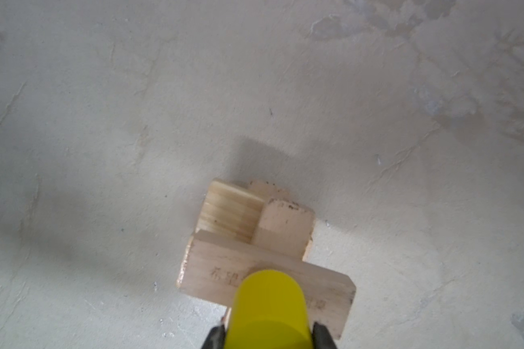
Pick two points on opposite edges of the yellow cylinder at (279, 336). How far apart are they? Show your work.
Physical span ≈ 2.6 cm
Edges: (226, 336), (311, 336)
Span in the image = 311 − 226 = 85 px
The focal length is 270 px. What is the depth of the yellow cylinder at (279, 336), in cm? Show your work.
Depth = focal length × physical span / span in the image = 270 × 2.6 / 85 = 8.3 cm
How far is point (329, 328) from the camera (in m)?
0.123
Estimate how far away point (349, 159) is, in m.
0.185
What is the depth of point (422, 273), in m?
0.194
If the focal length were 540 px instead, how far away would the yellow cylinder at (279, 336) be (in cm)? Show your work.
Depth = focal length × physical span / span in the image = 540 × 2.6 / 85 = 16.5 cm
